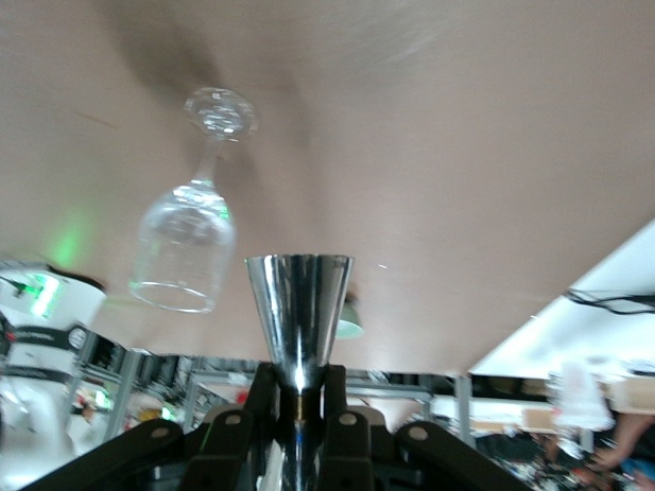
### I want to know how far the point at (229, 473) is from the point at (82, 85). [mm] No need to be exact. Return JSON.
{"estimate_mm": 420}

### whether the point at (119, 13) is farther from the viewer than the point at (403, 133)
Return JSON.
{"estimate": false}

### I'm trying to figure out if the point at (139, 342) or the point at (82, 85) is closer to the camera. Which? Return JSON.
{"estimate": "point at (82, 85)"}

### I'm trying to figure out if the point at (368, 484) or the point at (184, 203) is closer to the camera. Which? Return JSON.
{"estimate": "point at (368, 484)"}

